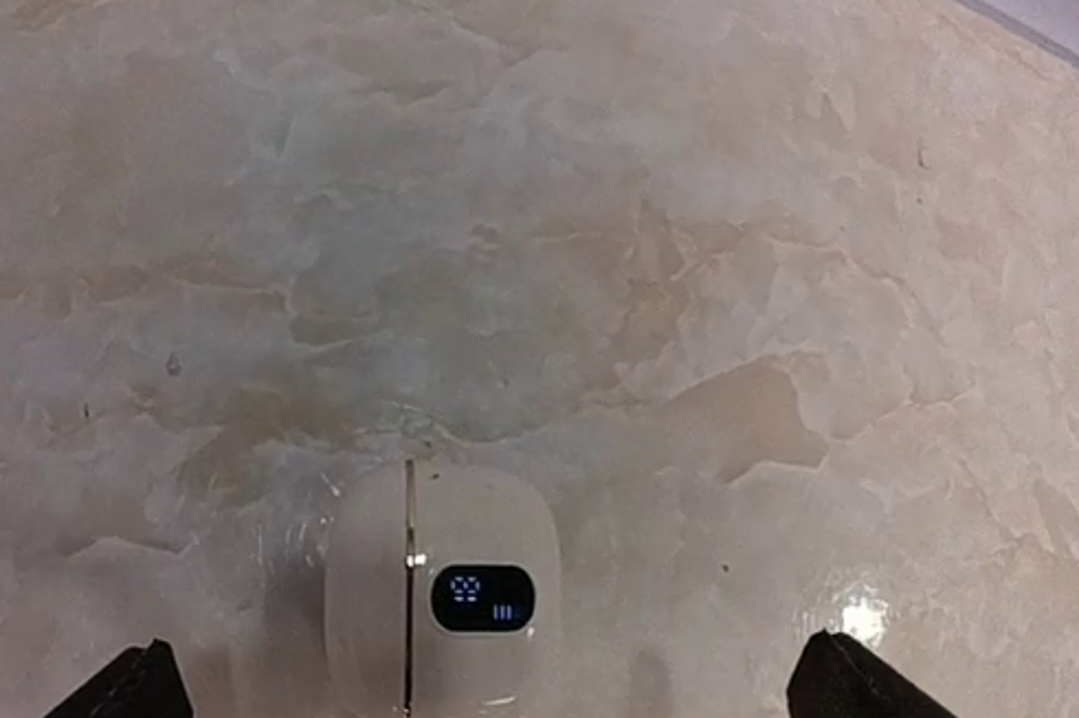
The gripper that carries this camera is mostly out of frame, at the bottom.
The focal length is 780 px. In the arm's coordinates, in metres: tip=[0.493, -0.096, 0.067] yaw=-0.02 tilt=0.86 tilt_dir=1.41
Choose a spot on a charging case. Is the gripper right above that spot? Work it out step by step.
Charging case: pixel (442, 569)
Where the gripper would land: (452, 672)
Gap right in the picture ≈ -0.001 m
Gap up in the picture ≈ 0.019 m
Picture right, in the arm's axes = (cos(yaw), sin(yaw)) = (cos(-0.02), sin(-0.02)) = (1.000, -0.020)
Picture up, in the arm's axes = (-sin(yaw), cos(yaw)) = (0.020, 1.000)
Move = gap right * picture right + gap up * picture up = -0.001 * (1.000, -0.020) + 0.019 * (0.020, 1.000) = (-0.001, 0.019) m
New position = tip + move = (0.493, -0.096) + (-0.001, 0.019) = (0.492, -0.077) m
Distance to move = sqrt((-0.001)^2 + 0.019^2) = 0.019 m
Lined up (within 0.02 m)? 0.019 < 0.02, so yes
